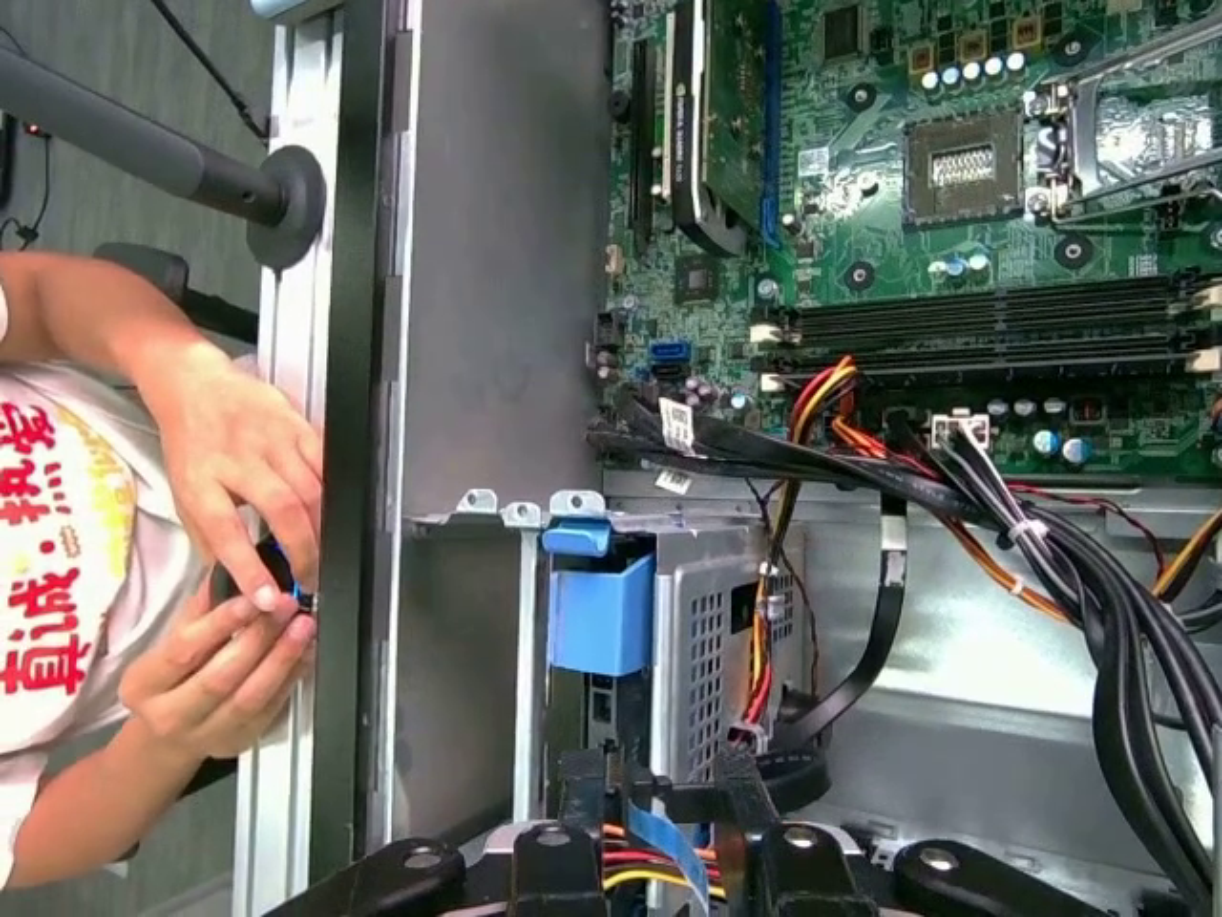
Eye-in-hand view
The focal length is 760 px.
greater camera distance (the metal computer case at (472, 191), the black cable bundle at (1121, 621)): the metal computer case
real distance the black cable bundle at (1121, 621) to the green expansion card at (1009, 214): 15.9 centimeters
